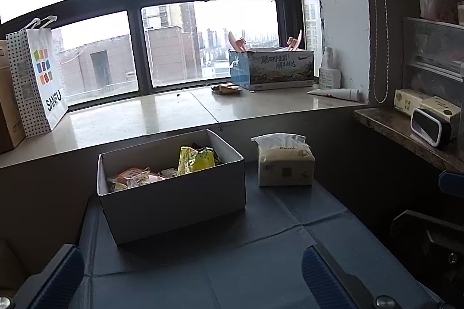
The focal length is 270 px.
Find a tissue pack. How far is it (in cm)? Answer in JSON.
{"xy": [284, 159], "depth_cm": 59.3}
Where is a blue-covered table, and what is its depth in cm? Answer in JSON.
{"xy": [213, 303], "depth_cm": 37.1}
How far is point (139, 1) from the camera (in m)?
0.969
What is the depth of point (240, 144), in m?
0.739
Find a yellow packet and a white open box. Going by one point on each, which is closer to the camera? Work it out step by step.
Yellow packet: at (195, 159), depth ≈ 58.2 cm
White open box: at (174, 191), depth ≈ 49.8 cm
Comparison: 49.8 < 58.2
Closer: white open box
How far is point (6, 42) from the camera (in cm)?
71.3
